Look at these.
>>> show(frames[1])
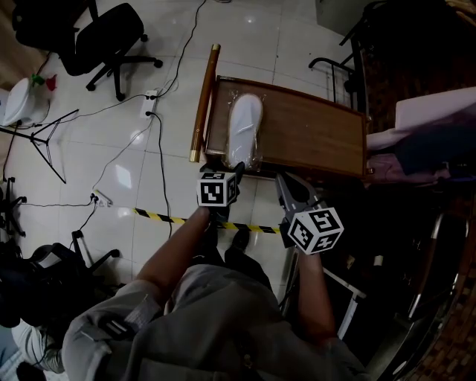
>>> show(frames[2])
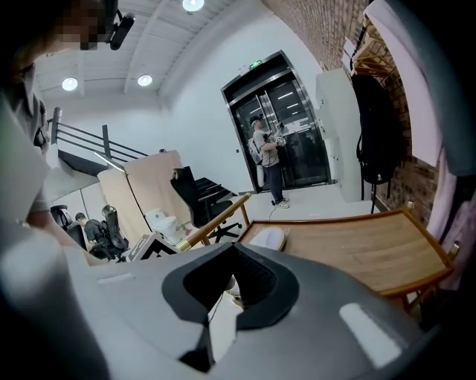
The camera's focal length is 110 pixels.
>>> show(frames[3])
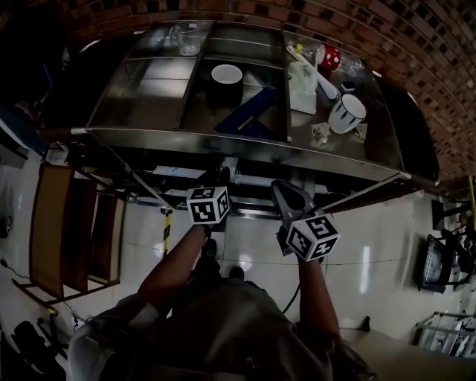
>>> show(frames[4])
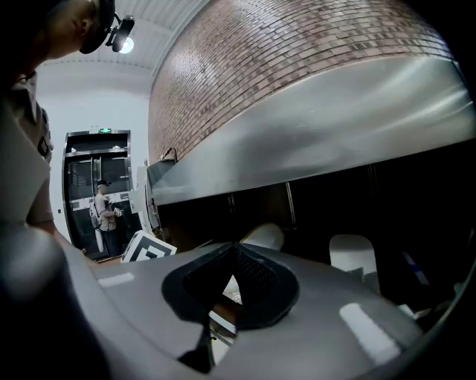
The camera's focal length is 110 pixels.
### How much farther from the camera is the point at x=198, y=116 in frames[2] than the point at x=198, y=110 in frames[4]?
232 centimetres

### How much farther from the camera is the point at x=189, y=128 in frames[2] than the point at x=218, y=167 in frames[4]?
351 centimetres

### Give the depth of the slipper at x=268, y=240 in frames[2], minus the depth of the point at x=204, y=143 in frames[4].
18 centimetres

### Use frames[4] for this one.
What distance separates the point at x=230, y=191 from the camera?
13 centimetres

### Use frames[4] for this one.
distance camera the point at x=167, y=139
155 centimetres

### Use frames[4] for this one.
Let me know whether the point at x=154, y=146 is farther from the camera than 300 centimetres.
no

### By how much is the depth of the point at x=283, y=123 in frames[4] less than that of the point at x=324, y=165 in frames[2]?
200 centimetres

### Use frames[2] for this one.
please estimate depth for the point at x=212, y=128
320 centimetres

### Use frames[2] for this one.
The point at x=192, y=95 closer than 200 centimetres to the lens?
no

